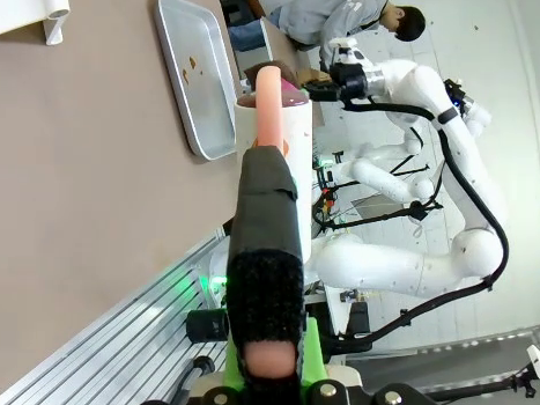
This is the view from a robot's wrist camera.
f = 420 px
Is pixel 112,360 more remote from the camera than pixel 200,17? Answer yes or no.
no
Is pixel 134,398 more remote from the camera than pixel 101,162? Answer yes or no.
yes
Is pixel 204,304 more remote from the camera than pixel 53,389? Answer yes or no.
yes
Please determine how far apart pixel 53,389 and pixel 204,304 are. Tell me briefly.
I get 51 cm.
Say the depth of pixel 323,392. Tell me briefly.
Roughly 10 cm from the viewpoint.
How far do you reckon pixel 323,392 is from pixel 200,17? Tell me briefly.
approx 100 cm
